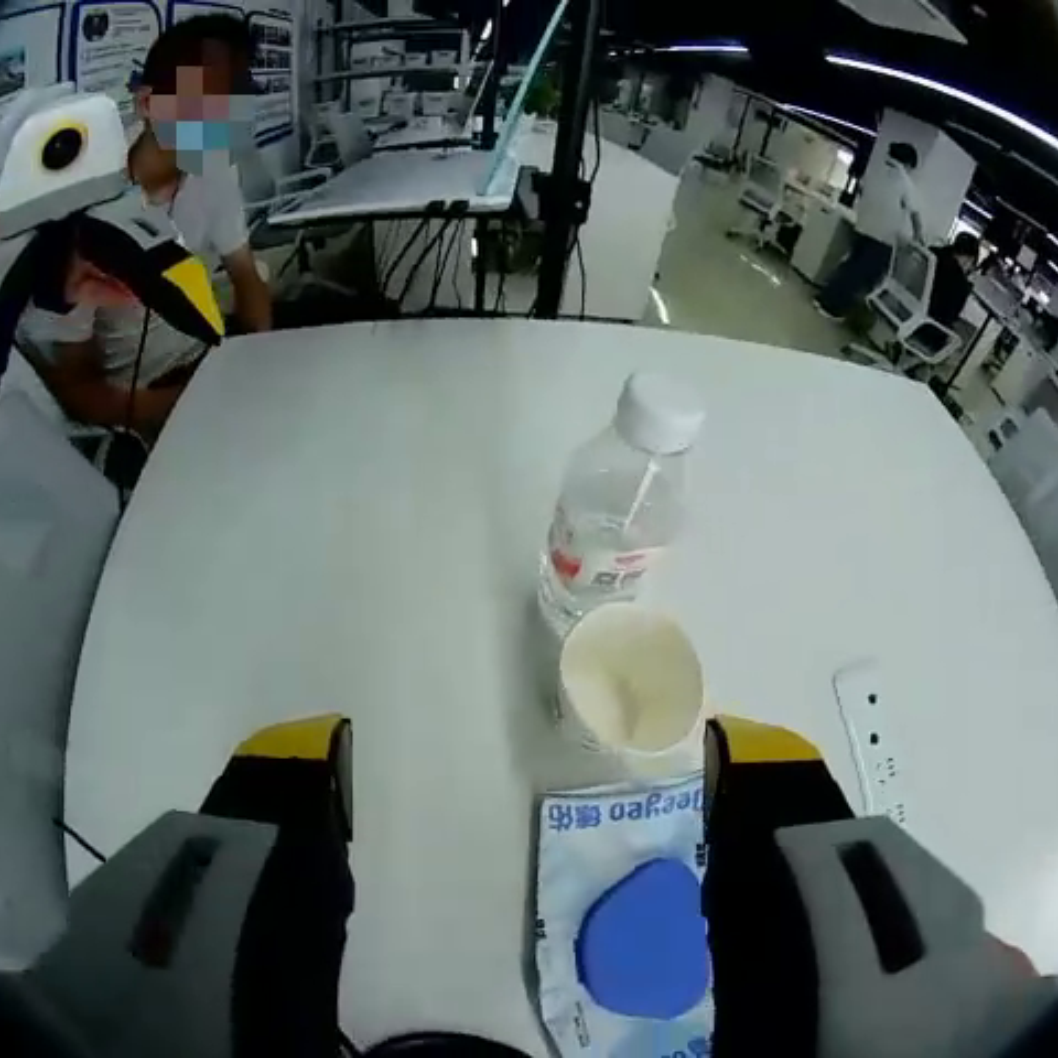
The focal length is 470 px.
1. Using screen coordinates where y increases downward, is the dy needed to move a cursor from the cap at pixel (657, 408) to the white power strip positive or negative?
Positive.
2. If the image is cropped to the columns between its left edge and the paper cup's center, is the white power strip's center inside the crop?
No.
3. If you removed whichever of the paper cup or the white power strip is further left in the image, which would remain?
The white power strip.
